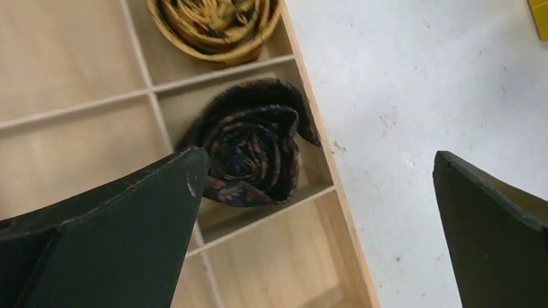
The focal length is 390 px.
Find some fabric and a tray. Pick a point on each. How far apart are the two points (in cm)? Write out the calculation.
Fabric: at (250, 121), depth ~ 26.3 cm
Tray: at (81, 93), depth ~ 26.8 cm
Offset in the image plane ~ 12.2 cm
Depth offset = 26.8 - 26.3 = 0.5 cm
Total distance = sqrt(offset in the image plane**2 + depth offset**2) = sqrt(12.2**2 + 0.5**2) = 12.2 cm
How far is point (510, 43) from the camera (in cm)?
50.9
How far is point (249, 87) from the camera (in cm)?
26.0
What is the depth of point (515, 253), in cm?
8.2
